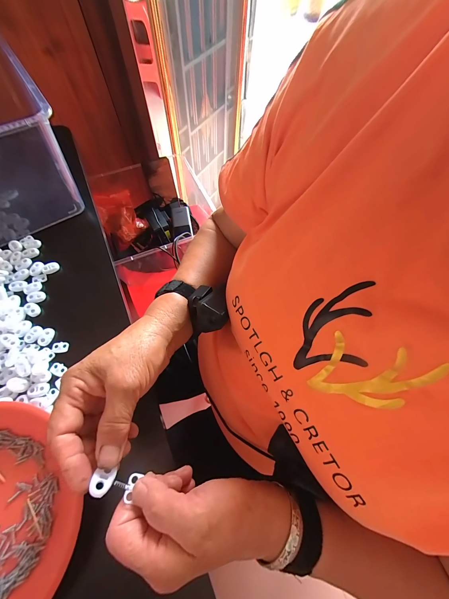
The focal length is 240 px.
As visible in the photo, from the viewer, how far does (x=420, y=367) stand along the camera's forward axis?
0.447 feet

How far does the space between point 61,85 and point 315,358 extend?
73.3cm

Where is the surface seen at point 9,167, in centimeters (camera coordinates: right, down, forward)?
(-39.9, -24.6, 45.0)

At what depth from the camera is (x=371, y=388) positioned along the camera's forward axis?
6.03 inches

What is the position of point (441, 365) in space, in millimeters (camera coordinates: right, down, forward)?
(116, 35, 129)

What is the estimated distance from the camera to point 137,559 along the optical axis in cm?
15.5

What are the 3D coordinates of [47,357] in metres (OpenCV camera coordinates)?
(-0.217, 0.071, 0.297)

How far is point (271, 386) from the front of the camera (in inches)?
7.96

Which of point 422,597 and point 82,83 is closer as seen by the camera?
point 422,597

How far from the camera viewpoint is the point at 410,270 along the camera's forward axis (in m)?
0.136

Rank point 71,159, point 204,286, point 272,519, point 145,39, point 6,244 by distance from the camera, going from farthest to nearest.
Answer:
point 145,39
point 71,159
point 6,244
point 204,286
point 272,519

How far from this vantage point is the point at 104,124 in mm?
684

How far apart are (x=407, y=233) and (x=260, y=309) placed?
0.107m

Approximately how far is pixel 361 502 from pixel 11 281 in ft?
1.499

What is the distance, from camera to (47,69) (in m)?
0.487

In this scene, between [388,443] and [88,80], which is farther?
[88,80]

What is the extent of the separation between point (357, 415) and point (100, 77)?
2.674 feet

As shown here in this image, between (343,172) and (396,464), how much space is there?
0.587ft

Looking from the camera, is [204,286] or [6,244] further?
[6,244]

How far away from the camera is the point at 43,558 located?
0.218m

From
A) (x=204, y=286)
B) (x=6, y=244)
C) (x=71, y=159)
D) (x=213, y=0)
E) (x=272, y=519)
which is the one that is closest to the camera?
(x=272, y=519)

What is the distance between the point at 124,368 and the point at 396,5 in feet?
0.914

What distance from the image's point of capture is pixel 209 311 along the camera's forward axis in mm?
242
